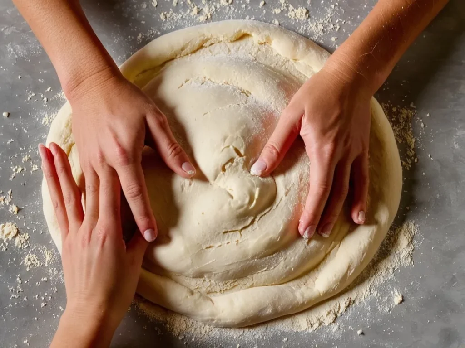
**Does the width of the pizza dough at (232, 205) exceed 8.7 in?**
Yes.

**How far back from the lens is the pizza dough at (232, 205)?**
19.9 in.

